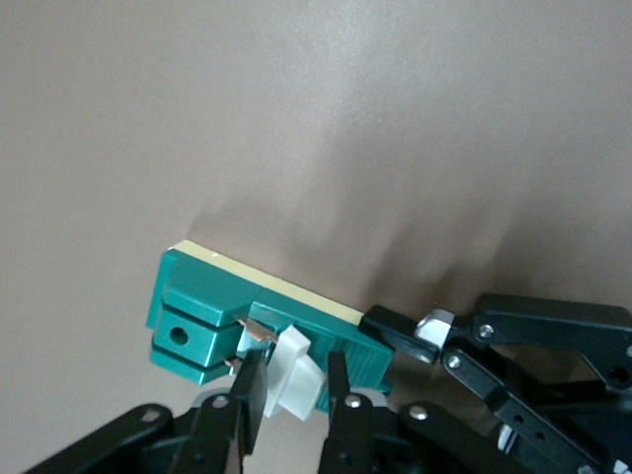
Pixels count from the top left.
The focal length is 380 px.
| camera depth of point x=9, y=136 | 20.8 centimetres |
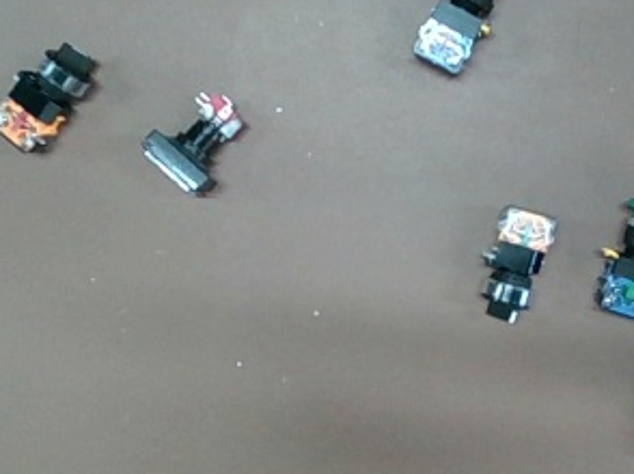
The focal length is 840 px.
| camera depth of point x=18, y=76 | 58.1 centimetres |
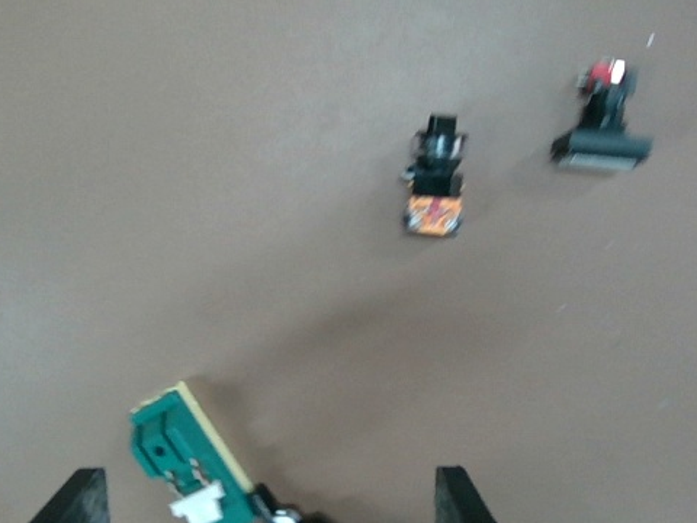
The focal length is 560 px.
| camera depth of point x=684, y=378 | 41.0 centimetres |
